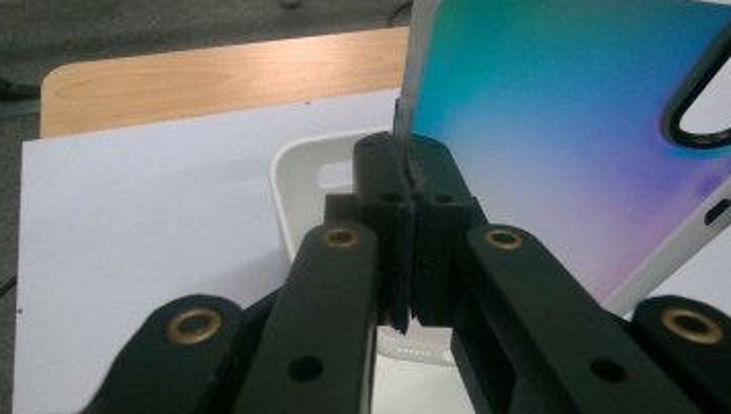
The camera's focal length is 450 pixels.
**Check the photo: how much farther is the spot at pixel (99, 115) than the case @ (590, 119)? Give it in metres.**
0.240

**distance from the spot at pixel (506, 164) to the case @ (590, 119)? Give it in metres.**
0.025

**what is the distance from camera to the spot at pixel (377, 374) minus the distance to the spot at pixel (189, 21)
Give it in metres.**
-1.066

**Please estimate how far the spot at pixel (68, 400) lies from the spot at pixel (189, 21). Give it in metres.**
1.325

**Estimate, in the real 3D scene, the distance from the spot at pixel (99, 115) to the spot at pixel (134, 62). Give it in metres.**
0.061

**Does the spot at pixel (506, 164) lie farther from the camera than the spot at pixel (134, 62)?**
No

